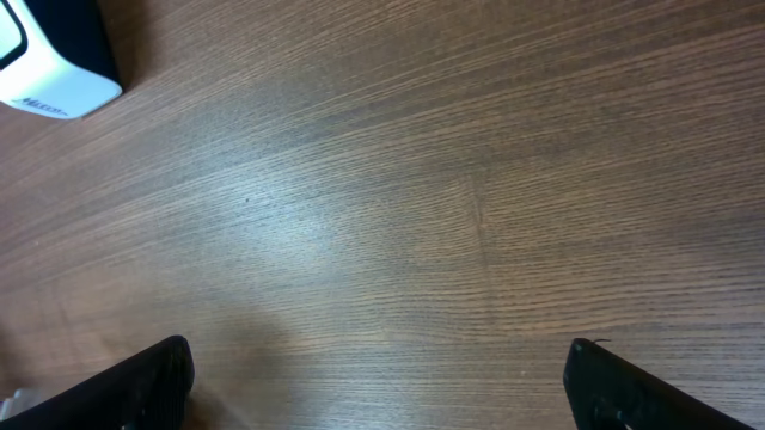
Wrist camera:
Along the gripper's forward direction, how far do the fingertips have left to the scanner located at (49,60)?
22.8 cm
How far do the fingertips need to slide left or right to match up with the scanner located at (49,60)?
24.2 cm left
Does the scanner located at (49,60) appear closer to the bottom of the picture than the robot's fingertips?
no
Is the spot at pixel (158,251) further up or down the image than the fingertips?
up
